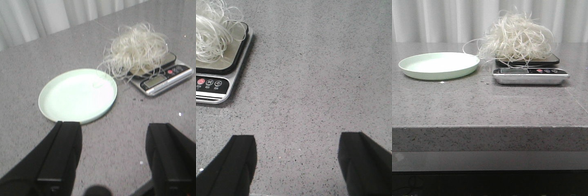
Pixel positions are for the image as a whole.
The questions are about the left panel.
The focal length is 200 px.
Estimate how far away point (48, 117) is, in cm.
41.7
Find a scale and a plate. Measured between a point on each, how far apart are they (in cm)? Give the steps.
Scale: pixel (164, 77), depth ≈ 48.0 cm
Plate: pixel (78, 95), depth ≈ 48.0 cm
Difference across the image ≈ 21.1 cm
Depth difference = 48.0 - 48.0 = 0.0 cm
Total distance = sqrt(difference across the image^2 + depth difference^2) = sqrt(21.1^2 + 0.0^2) = 21.1 cm
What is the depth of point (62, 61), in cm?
61.2
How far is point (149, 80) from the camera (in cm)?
47.6
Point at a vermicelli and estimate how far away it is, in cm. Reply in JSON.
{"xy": [137, 49], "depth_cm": 46.0}
